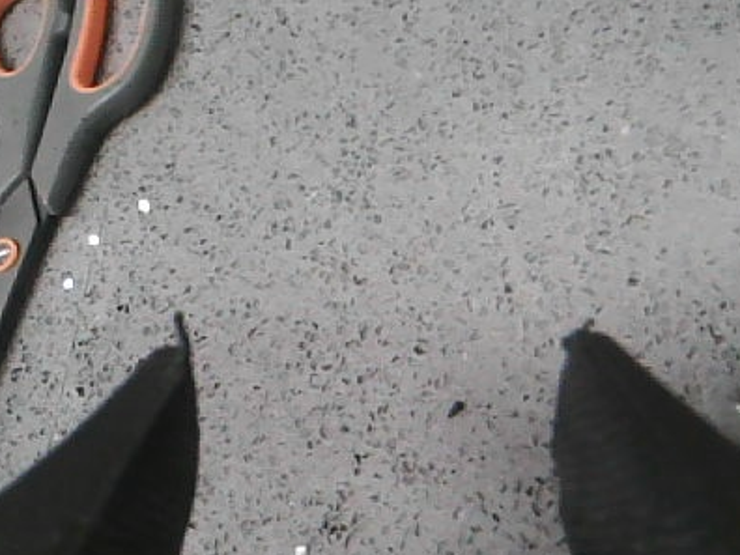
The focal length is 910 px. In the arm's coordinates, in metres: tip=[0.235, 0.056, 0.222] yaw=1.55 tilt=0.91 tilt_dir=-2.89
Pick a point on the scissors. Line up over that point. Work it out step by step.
Scissors: pixel (60, 107)
Spot straight below the gripper: (550, 513)
Gap right in the image ≈ -0.136 m
Gap up in the image ≈ 0.126 m
Image right, in the arm's axes = (cos(yaw), sin(yaw)) = (cos(1.55), sin(1.55)) = (0.021, 1.000)
Image up, in the arm's axes = (-sin(yaw), cos(yaw)) = (-1.000, 0.021)
Move = gap right · image right + gap up · image up = -0.136 · (0.021, 1.000) + 0.126 · (-1.000, 0.021) = (-0.129, -0.133) m
Goal = tip + move = (0.235, 0.056) + (-0.129, -0.133) = (0.106, -0.077) m
Length of the move = √((-0.129)² + (-0.133)²) = 0.185 m
Lined up before the move (within 0.02 m)? 0.185 ≥ 0.02, so no
